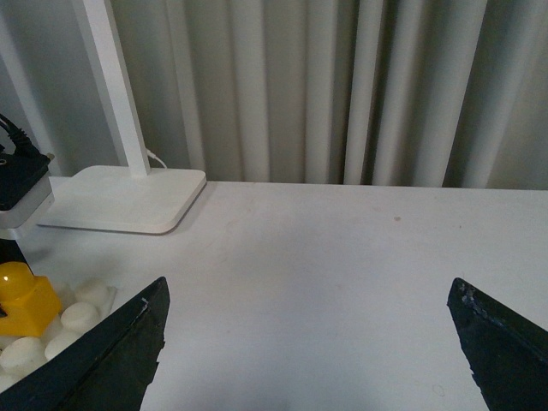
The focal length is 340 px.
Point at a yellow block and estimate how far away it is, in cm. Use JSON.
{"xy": [29, 300], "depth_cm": 25.9}
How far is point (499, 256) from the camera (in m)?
0.379
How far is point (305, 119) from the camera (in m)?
0.544
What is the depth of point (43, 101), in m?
0.556
